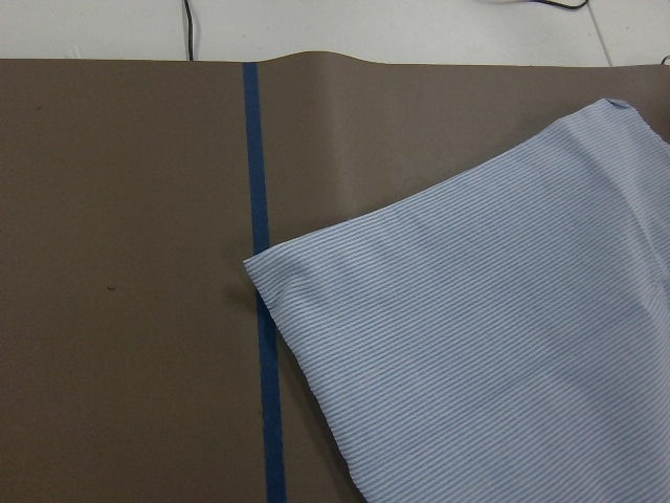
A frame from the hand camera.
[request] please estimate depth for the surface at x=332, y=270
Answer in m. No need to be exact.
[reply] 0.29 metres
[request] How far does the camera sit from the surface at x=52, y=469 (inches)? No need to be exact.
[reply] 10 inches
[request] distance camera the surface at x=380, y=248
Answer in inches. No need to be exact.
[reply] 12 inches
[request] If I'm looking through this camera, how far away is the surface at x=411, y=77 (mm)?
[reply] 364 millimetres
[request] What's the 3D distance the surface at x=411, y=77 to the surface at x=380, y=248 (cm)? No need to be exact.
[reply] 14 centimetres
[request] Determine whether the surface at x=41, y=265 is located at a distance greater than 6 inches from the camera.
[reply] yes
